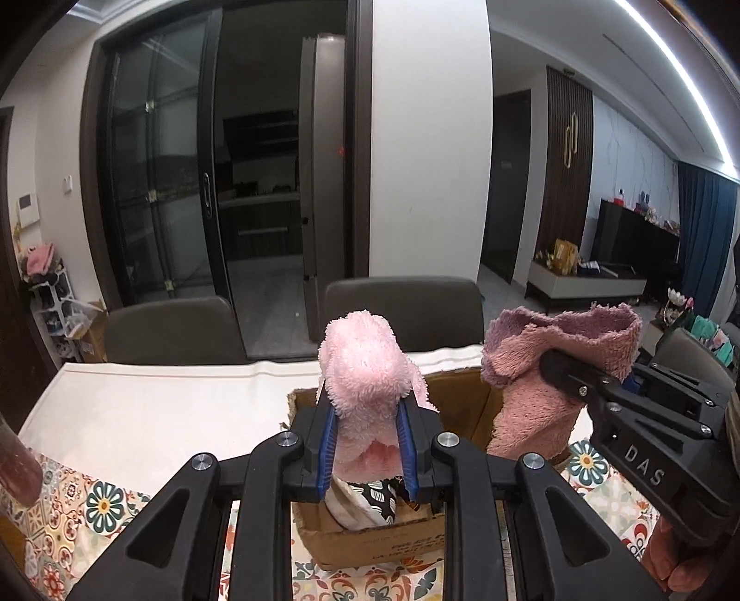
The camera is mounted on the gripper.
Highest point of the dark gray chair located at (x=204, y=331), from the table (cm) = 10.5
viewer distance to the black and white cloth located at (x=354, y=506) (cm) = 23.5
